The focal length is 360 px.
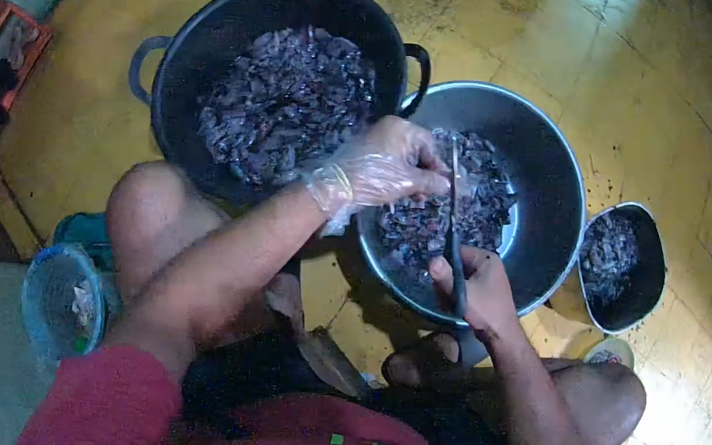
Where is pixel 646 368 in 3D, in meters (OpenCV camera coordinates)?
(0.819, 0.421, 0.709)

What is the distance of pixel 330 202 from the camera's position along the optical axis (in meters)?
0.315

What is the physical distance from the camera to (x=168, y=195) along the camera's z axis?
34.1 cm

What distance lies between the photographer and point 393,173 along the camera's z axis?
32.6 centimetres

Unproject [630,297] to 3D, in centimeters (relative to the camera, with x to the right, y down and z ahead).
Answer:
(66.0, 18.9, 67.0)

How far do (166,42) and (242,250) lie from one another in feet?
1.484

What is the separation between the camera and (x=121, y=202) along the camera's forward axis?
341mm

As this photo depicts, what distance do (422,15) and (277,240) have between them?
79.5 centimetres

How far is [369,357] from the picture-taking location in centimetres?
73.9

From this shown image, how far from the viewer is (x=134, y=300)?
0.293m

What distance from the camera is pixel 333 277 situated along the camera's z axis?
2.527ft

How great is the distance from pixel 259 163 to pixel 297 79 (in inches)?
7.31

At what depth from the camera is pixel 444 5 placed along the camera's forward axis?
82.6 centimetres

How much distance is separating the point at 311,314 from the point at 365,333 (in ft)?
0.406

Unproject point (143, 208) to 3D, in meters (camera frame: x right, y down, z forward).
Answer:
(-0.224, -0.013, 0.334)

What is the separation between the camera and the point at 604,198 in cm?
75.9
